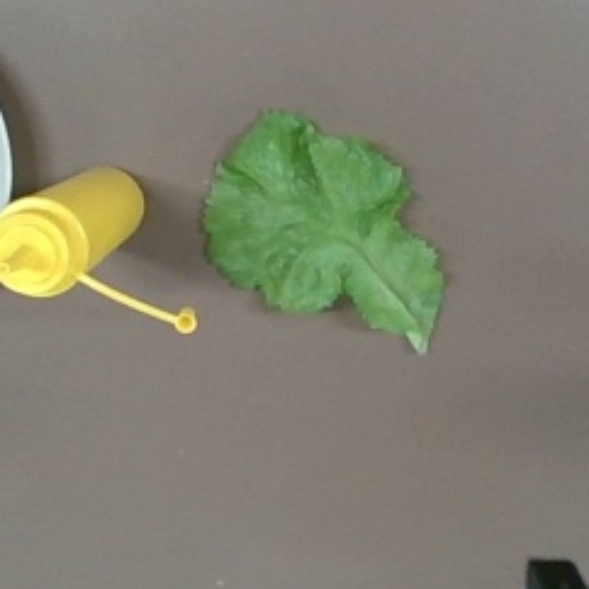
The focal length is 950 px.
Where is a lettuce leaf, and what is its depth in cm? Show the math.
Location: (300, 220)
Edges: (212, 188), (436, 257)
Apparent span = √((436 − 212)² + (257 − 188)²) = 234 px
True span ≈ 14.1 cm
Depth = focal length × true span / apparent span = 950 × 14.1 / 234 = 57.2 cm
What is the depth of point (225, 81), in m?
0.56
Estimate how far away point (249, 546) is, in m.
0.62
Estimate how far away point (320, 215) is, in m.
0.56
